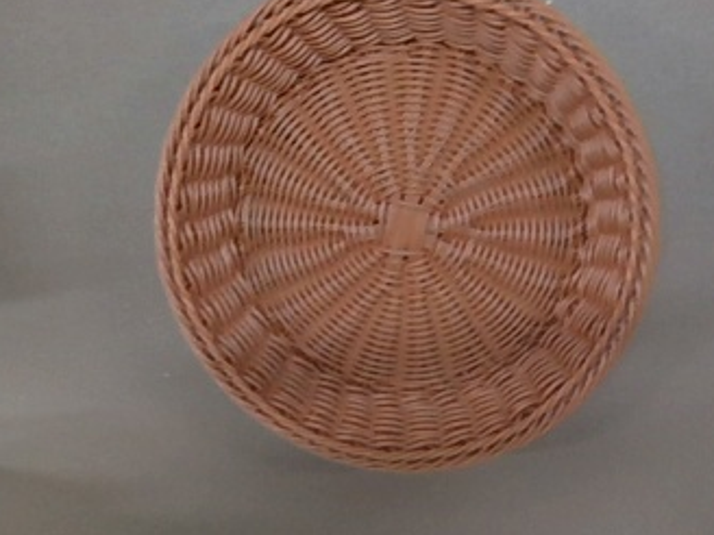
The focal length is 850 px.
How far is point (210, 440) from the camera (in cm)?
58.8
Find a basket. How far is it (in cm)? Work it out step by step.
Location: (405, 183)
Edge pixels: (229, 38), (586, 395)
Span in pixels = √((586 - 229)² + (395 - 38)²) = 505 px
Real span ≈ 28.8 cm
Distance from the camera = focal length · real span / span in pixels = 850 · 28.8 / 505 = 48.5 cm
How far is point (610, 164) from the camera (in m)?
0.49
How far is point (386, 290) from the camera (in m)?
0.54
